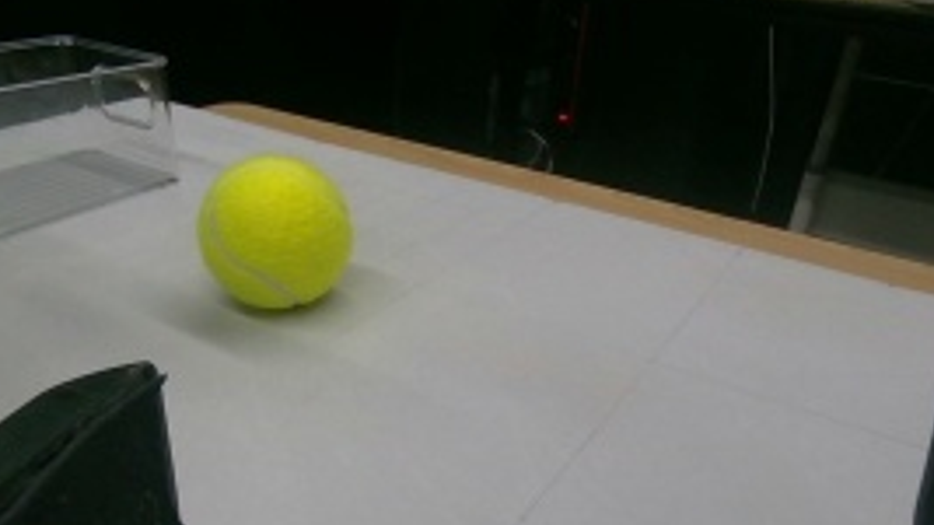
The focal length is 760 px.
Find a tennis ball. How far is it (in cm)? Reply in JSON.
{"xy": [274, 211], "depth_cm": 30.6}
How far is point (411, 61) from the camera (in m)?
1.46
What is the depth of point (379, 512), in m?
0.24
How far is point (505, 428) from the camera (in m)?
0.28
